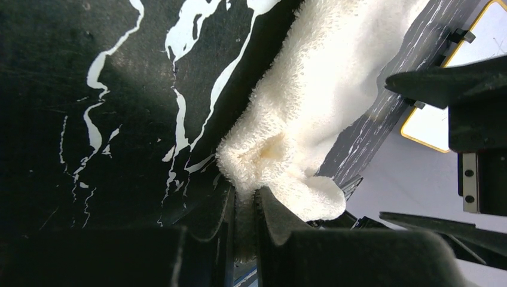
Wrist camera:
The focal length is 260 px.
the white towel at (x=315, y=92) depth along approach from the gripper tips (mm) = 21
TCP lateral offset to the white towel at (x=315, y=92) (mm; positive means left) = -35
